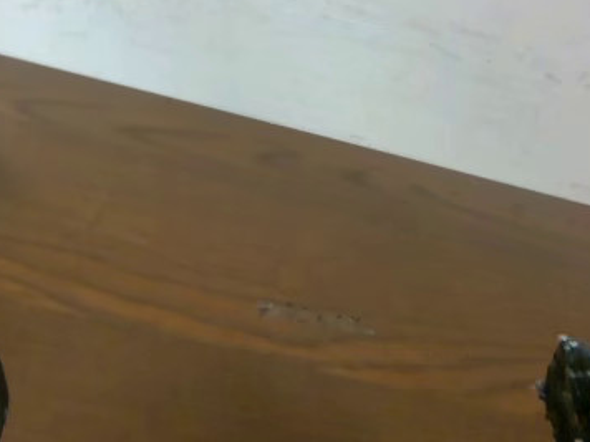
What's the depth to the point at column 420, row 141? about 23.6 inches
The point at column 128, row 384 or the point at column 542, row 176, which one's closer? the point at column 128, row 384
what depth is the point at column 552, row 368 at about 3.8 inches
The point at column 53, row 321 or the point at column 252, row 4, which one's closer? the point at column 53, row 321
